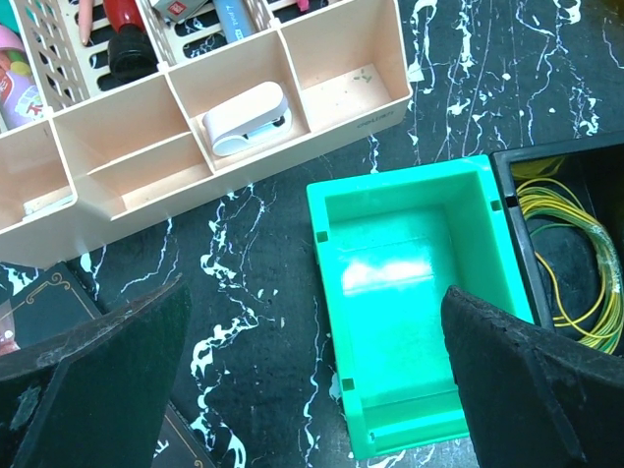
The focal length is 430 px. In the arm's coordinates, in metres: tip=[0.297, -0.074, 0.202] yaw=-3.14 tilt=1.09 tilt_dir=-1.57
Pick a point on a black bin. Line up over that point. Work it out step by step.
Black bin: pixel (589, 147)
Where the gripper would land: (316, 314)
Error right in the image ≈ 0.177 m
Error up in the image ≈ 0.103 m
Image right, in the arm's axes = (cos(yaw), sin(yaw)) = (cos(-3.14), sin(-3.14)) = (-1.000, -0.002)
Image up, in the arm's axes = (-sin(yaw), cos(yaw)) = (0.002, -1.000)
Move = error right · image right + error up · image up = 0.177 · (-1.000, -0.002) + 0.103 · (0.002, -1.000) = (-0.177, -0.103) m
Target = tip + move = (0.297, -0.074) + (-0.177, -0.103) = (0.120, -0.177) m
Length of the move = √((-0.177)² + (-0.103)²) = 0.205 m
Lined up before the move (within 0.02 m)? 0.205 ≥ 0.02, so no
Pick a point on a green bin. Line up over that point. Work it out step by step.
Green bin: pixel (382, 275)
Where the gripper would land: (316, 314)
Error right in the image ≈ 0.052 m
Error up in the image ≈ 0.030 m
Image right, in the arm's axes = (cos(yaw), sin(yaw)) = (cos(-3.14), sin(-3.14)) = (-1.000, -0.002)
Image up, in the arm's axes = (-sin(yaw), cos(yaw)) = (0.002, -1.000)
Move = error right · image right + error up · image up = 0.052 · (-1.000, -0.002) + 0.030 · (0.002, -1.000) = (-0.052, -0.030) m
Target = tip + move = (0.297, -0.074) + (-0.052, -0.030) = (0.245, -0.104) m
Length of the move = √((-0.052)² + (-0.030)²) = 0.060 m
Lined up before the move (within 0.02 m)? 0.060 ≥ 0.02, so no
